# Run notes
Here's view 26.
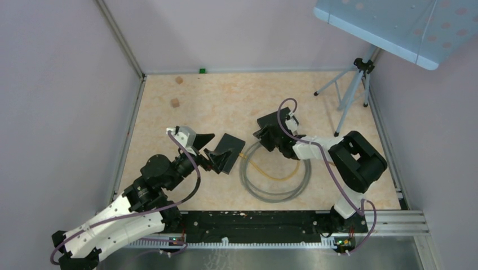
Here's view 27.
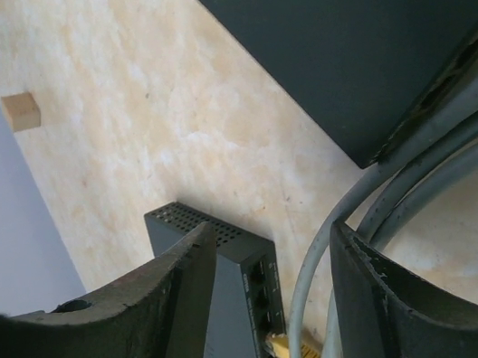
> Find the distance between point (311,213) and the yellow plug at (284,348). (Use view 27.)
8 cm
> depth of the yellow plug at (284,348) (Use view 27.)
21 cm
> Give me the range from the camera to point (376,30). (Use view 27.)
10 cm
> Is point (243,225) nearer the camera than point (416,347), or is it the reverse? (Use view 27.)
point (416,347)
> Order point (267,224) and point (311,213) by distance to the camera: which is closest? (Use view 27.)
point (311,213)
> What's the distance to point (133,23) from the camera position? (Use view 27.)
24 cm
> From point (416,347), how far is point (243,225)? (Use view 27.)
17 cm
